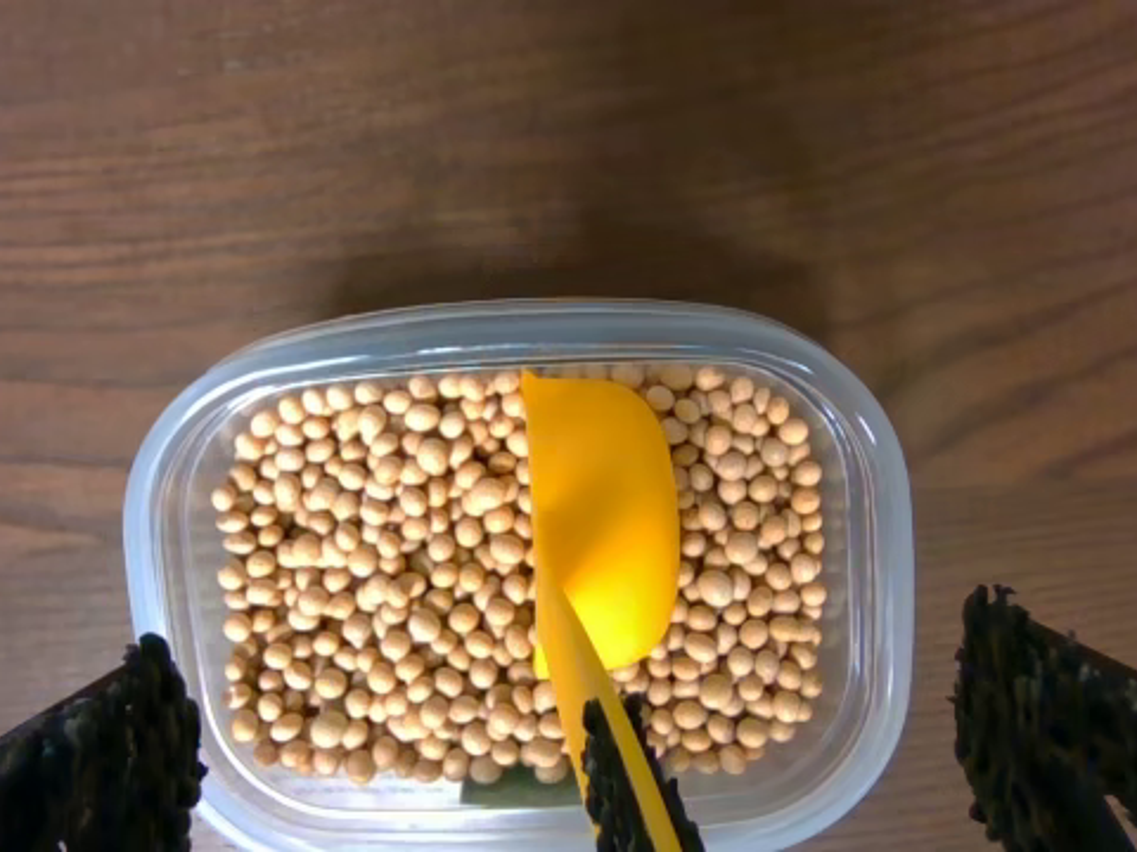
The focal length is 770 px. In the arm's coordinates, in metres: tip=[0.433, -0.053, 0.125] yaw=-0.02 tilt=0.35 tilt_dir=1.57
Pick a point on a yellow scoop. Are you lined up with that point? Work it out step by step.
Yellow scoop: at (600, 462)
Where the gripper would land: (552, 592)
Offset right in the image ≈ 0.009 m
Offset up in the image ≈ 0.023 m
Image right, in the arm's axes = (cos(yaw), sin(yaw)) = (cos(-0.02), sin(-0.02)) = (1.000, -0.020)
Image up, in the arm's axes = (-sin(yaw), cos(yaw)) = (0.020, 1.000)
Move = offset right × image right + offset up × image up = 0.009 × (1.000, -0.020) + 0.023 × (0.020, 1.000) = (0.009, 0.023) m
Target = tip + move = (0.433, -0.053) + (0.009, 0.023) = (0.442, -0.030) m
Length of the move = √(0.009² + 0.023²) = 0.025 m
Lined up (within 0.02 m)? 0.025 ≥ 0.02, so no
